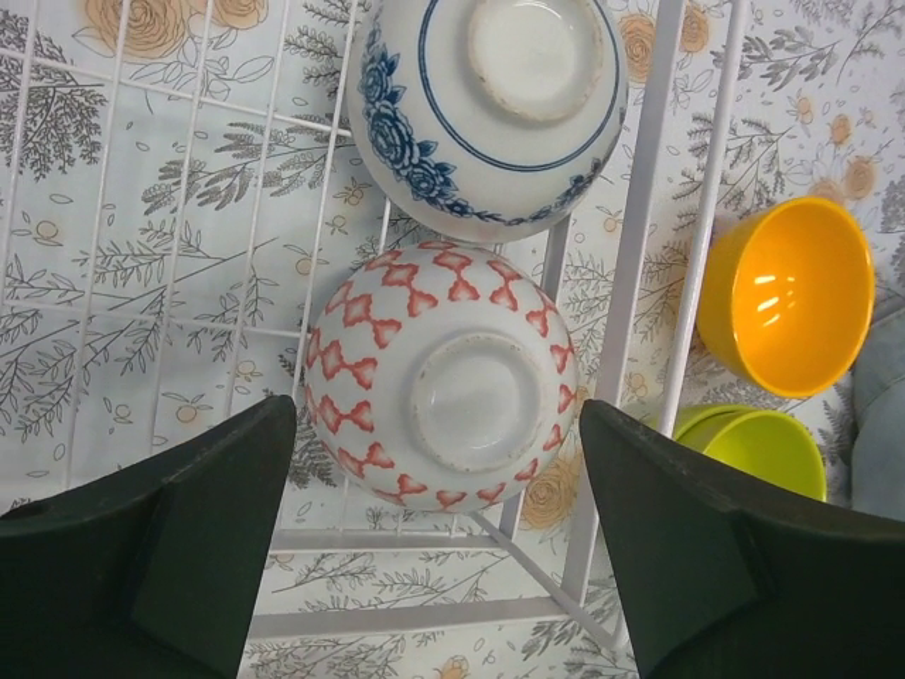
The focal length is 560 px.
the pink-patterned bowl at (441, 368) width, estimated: 0.10 m
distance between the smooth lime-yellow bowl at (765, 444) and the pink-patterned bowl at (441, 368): 0.23 m
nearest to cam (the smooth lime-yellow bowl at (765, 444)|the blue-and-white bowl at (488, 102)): the blue-and-white bowl
